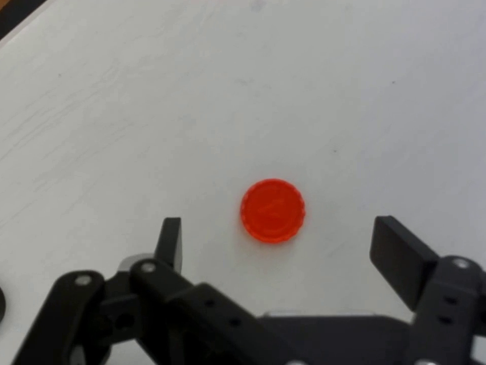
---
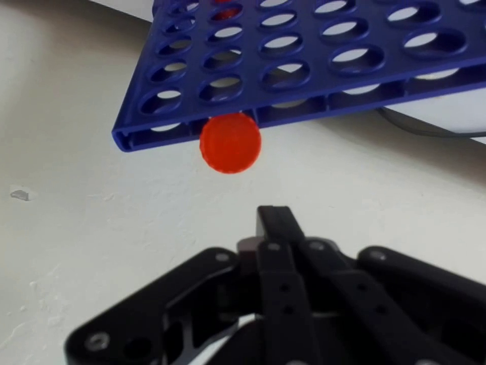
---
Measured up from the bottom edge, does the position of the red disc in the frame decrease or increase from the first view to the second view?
increase
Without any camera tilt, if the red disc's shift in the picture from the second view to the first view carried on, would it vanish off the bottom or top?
bottom
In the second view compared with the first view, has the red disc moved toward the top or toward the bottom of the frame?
toward the top
